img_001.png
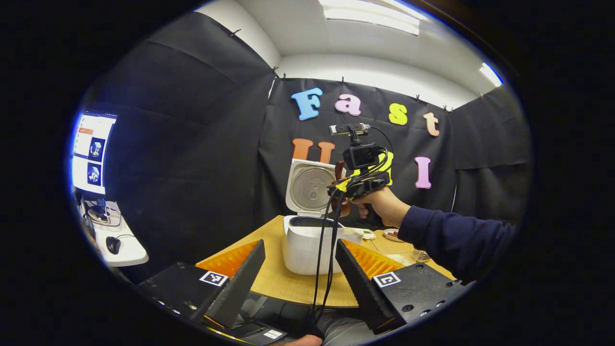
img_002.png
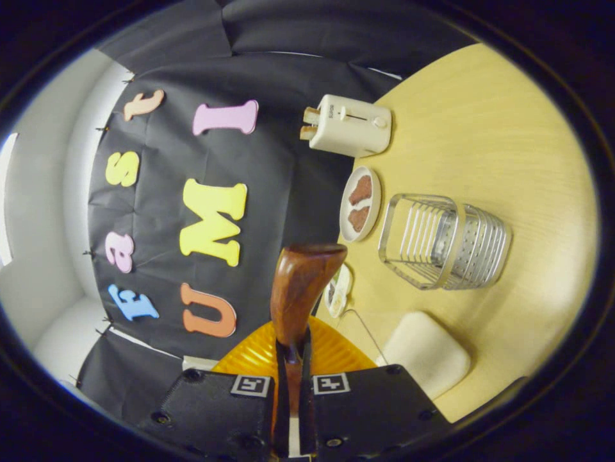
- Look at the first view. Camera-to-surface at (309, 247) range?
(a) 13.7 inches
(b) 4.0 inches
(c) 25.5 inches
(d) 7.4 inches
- a
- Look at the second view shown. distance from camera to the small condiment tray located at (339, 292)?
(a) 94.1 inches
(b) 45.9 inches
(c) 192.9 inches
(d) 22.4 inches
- d
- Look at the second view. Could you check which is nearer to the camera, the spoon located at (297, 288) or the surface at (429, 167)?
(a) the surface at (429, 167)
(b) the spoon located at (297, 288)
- b
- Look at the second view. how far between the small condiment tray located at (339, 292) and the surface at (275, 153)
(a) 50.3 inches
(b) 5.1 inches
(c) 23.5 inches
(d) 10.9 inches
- c
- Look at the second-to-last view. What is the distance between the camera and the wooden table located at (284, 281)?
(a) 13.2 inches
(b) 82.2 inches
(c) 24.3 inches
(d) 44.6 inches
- a
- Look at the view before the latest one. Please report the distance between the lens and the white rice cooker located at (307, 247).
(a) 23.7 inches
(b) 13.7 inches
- b
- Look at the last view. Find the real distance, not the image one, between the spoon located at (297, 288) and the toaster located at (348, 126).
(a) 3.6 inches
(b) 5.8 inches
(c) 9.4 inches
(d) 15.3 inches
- d
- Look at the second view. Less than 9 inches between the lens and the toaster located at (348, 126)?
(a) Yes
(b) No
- b
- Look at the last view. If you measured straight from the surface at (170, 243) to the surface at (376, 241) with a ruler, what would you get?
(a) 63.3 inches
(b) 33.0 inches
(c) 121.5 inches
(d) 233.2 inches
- b
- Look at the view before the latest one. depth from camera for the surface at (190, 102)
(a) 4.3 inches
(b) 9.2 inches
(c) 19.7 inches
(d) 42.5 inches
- c
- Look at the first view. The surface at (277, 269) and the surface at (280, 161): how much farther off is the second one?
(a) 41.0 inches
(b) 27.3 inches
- b
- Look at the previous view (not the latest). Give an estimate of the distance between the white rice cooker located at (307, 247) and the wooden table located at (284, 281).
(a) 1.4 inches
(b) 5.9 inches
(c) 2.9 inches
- b
